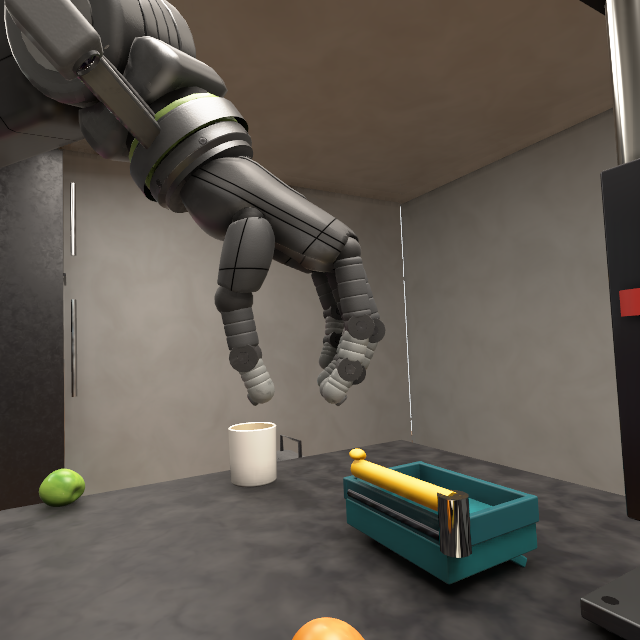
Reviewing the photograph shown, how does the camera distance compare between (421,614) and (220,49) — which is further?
(220,49)

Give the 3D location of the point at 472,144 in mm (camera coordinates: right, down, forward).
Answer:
(1257, -1447, 3657)

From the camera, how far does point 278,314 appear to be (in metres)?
4.255

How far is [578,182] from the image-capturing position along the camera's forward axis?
3.364 meters

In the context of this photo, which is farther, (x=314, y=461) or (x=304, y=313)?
(x=304, y=313)

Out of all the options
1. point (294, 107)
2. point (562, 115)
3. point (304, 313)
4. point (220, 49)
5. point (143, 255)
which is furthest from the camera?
point (304, 313)

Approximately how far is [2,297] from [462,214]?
3.840 meters

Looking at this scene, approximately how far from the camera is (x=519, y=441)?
3.818 meters

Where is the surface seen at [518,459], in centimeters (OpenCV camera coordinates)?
(171.2, 120.3, 382.7)

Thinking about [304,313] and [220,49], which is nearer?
[220,49]

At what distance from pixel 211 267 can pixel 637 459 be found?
12.842 ft

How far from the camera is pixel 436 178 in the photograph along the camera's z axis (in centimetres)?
438.7

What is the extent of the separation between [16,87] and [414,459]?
79.6cm

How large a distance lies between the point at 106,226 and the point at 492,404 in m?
3.664

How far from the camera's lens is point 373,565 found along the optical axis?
0.444 m

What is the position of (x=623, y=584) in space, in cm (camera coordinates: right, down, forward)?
(24.2, 21.1, 35.3)

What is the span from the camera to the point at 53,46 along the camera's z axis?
0.489 ft

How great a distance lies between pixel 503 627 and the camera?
1.117ft

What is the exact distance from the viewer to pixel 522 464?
379.3 centimetres

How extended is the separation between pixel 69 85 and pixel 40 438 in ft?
10.484

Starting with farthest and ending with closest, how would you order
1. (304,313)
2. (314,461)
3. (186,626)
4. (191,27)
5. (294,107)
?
(304,313)
(294,107)
(191,27)
(314,461)
(186,626)

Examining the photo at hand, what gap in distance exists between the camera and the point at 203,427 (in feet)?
12.571

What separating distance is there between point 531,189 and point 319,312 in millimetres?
2183
